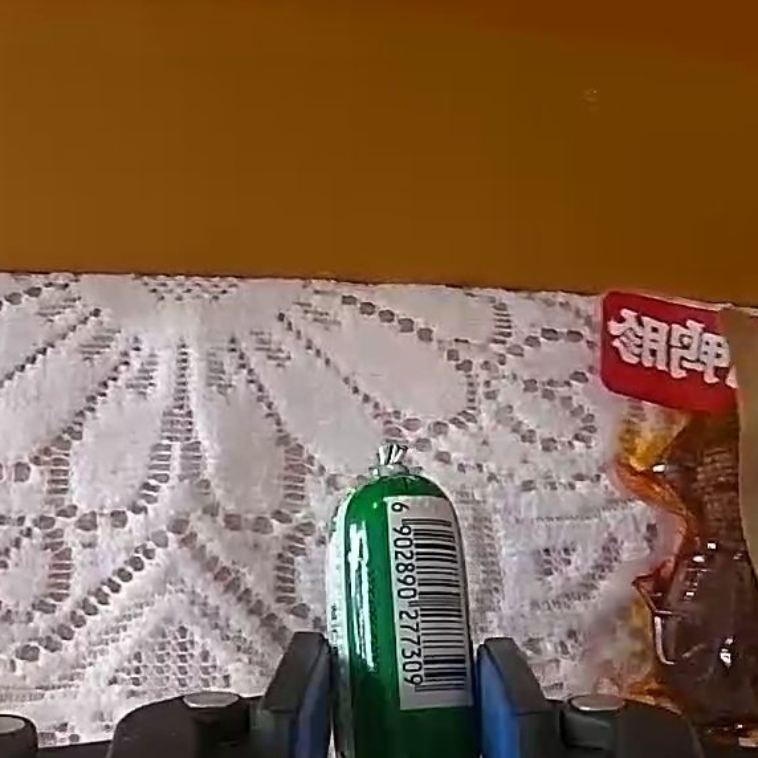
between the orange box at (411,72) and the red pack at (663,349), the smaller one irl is the red pack.
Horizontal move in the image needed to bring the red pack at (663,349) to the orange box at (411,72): left.
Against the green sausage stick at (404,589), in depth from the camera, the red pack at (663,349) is farther.
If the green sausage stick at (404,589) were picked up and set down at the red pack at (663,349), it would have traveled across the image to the right.
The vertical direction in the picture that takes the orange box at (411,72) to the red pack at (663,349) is down.
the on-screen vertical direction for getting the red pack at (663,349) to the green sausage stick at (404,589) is down
